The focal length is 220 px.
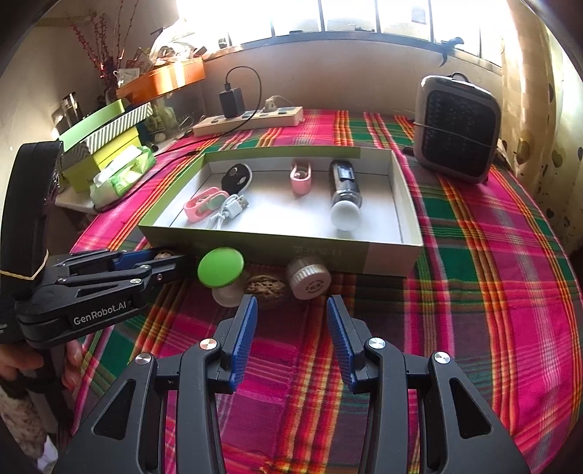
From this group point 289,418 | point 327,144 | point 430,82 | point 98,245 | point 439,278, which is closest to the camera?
point 289,418

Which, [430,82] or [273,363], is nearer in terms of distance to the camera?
[273,363]

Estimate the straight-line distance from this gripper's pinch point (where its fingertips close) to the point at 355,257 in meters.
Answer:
0.054

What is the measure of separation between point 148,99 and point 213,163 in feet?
1.335

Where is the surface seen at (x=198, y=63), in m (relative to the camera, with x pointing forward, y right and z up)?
(0.442, -0.263, 0.515)

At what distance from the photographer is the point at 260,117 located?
403 millimetres

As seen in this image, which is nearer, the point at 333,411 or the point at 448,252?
the point at 333,411

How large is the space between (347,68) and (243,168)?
0.443 m

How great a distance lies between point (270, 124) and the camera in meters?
0.408

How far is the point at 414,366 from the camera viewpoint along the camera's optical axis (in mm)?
66

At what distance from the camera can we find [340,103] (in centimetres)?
49.6

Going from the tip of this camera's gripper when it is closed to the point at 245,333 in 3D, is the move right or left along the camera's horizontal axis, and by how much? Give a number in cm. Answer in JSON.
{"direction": "left", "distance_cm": 2.0}

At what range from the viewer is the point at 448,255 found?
0.523 feet

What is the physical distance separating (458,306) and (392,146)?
0.895 feet

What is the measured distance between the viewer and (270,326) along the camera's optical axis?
143mm

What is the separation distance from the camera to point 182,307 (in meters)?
0.159

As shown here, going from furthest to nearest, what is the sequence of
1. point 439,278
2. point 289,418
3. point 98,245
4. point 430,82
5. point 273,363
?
point 98,245, point 430,82, point 439,278, point 273,363, point 289,418

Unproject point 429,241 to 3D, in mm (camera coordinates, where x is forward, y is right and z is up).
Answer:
(172, 125, 2)

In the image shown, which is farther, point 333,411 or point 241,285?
point 241,285

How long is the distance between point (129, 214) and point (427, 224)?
37.7 cm

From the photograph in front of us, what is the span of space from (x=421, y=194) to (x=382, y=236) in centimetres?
9.3

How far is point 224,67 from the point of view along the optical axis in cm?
48.6

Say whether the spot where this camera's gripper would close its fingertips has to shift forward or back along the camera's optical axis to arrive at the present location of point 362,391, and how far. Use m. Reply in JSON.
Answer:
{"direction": "back", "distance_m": 0.065}

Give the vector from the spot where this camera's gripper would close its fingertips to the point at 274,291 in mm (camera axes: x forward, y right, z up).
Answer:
(7, -11, 7)

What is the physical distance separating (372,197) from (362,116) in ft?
1.093

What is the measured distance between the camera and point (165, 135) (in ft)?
1.683

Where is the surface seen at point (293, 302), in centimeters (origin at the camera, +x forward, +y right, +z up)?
(15.3, 0.2, -4.1)
